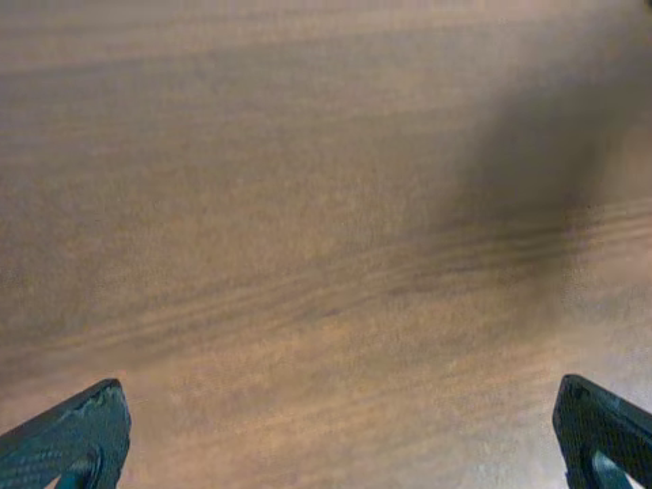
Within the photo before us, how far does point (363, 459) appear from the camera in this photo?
10.76 inches

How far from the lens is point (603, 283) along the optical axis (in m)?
0.341

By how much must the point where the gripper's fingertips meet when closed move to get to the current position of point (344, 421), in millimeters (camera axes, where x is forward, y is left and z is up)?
(187, -9, -80)

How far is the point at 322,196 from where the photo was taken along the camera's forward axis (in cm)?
35.7

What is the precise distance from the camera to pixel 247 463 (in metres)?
0.268

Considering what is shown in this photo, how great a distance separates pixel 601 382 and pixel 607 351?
25mm

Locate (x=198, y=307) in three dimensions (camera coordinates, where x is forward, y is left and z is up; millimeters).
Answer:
(308, 87, -44)

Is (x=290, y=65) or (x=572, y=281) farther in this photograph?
(x=290, y=65)

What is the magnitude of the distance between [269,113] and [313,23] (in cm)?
12.7

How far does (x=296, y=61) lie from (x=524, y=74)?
0.761 feet

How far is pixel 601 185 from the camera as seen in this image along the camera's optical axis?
1.264ft

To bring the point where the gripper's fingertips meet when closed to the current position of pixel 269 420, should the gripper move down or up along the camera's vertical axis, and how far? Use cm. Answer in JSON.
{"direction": "down", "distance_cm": 7.7}

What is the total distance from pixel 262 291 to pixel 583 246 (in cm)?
26.3

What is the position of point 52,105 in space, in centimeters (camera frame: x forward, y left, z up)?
(37.5, 22.8, 11.6)

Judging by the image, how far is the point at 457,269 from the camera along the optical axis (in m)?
0.336

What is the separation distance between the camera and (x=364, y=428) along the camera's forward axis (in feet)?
0.923

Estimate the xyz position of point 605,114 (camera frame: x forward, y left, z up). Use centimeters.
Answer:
(42.5, -27.8, 12.9)

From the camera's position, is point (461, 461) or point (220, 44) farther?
point (220, 44)

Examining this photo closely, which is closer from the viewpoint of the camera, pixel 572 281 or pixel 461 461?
pixel 461 461

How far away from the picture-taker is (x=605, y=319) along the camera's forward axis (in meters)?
0.327

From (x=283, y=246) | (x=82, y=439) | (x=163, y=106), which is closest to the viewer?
(x=82, y=439)

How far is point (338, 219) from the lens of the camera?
34.8cm

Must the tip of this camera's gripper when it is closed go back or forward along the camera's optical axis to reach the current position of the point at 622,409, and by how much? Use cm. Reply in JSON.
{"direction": "back", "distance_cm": 2.2}

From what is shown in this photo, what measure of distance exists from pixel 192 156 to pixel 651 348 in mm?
387

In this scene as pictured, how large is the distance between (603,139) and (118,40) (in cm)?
46.7

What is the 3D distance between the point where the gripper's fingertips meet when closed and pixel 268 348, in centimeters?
21.2

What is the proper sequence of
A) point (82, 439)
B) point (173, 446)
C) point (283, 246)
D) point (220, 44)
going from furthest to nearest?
point (220, 44), point (283, 246), point (173, 446), point (82, 439)
